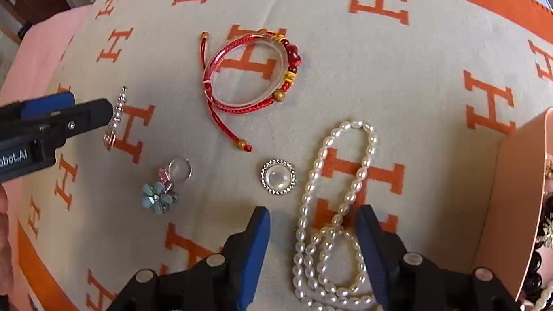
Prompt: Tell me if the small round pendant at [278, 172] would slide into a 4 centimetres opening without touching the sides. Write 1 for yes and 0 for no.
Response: 1

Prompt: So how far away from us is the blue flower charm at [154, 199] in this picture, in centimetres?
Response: I'd estimate 12.4 centimetres.

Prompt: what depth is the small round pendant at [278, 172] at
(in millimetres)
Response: Maybe 134 millimetres.

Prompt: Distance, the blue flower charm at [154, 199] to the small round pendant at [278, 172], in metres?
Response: approx 0.078 metres

